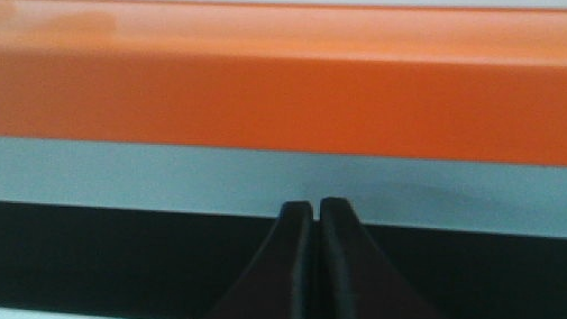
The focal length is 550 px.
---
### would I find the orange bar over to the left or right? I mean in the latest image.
right

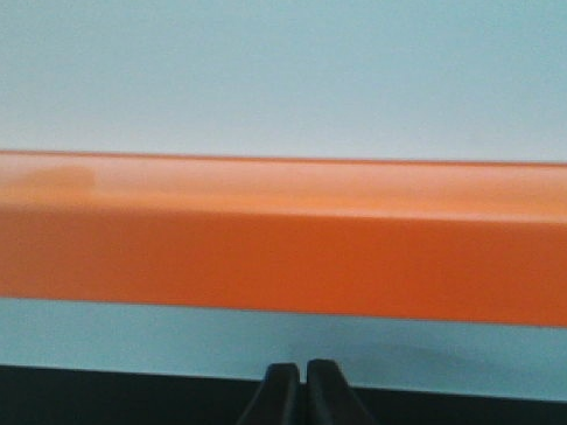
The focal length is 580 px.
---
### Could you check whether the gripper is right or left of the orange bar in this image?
left

